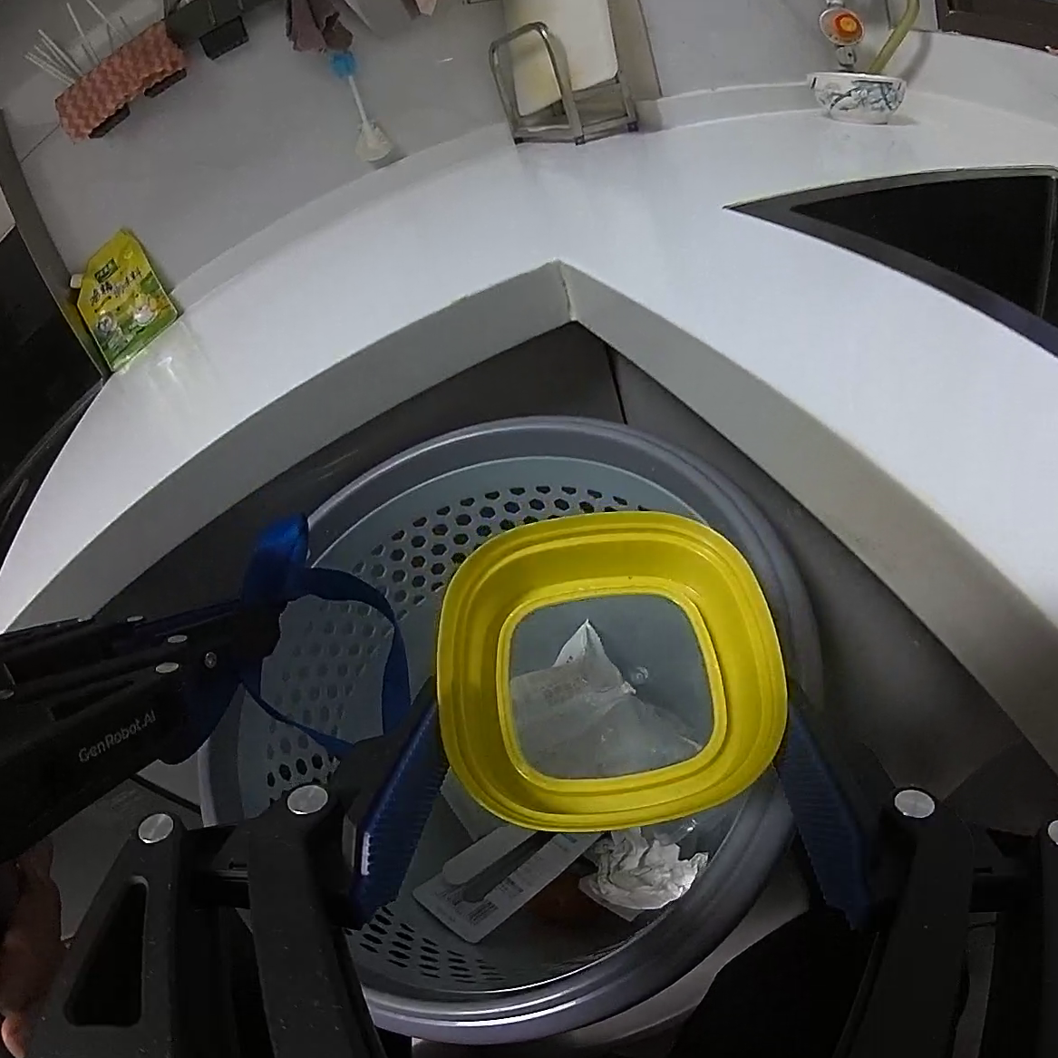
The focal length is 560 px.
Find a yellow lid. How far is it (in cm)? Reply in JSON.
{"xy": [681, 561], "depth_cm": 13.2}
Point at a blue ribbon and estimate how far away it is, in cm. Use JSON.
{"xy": [278, 574], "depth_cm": 17.3}
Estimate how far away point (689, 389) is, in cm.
19.2
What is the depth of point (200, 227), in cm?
49.6
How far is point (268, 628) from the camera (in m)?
0.170
